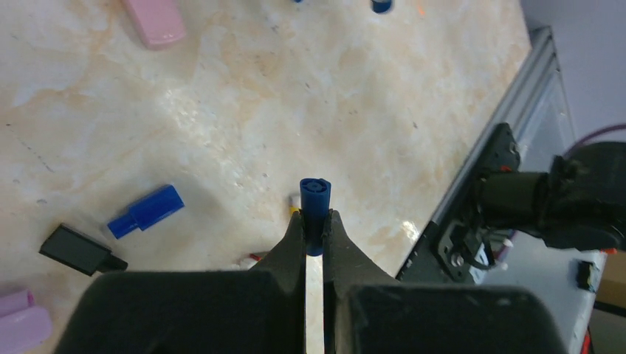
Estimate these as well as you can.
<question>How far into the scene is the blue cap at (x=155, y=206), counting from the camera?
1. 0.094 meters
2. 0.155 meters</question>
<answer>2</answer>
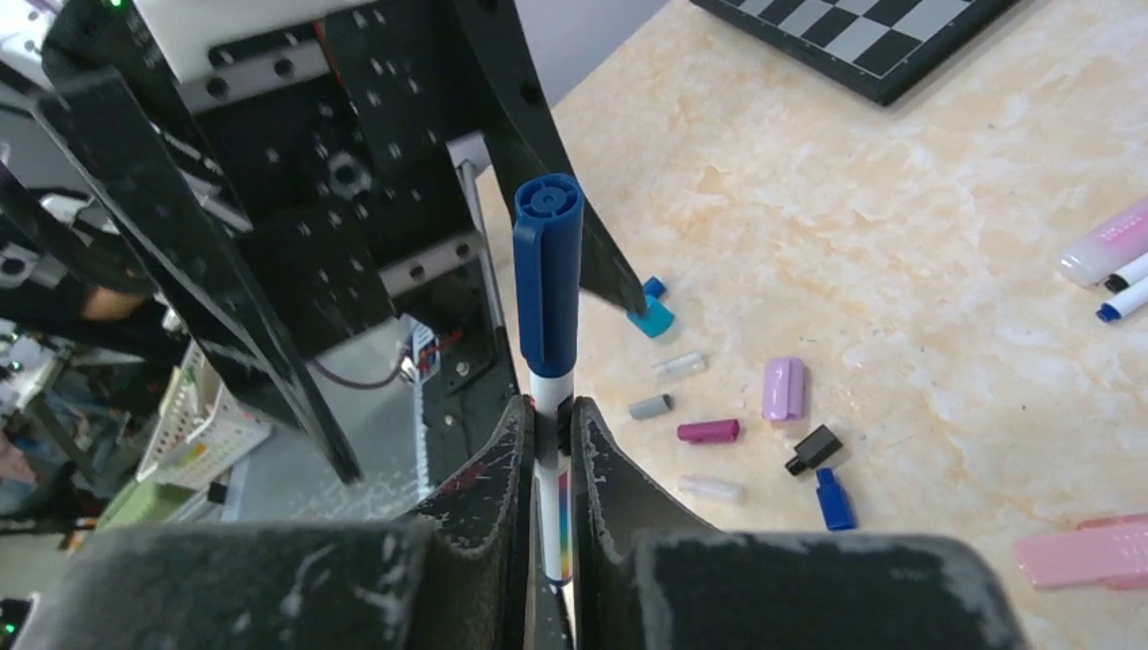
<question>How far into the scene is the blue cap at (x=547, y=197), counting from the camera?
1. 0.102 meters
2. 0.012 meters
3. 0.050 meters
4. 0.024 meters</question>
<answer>1</answer>
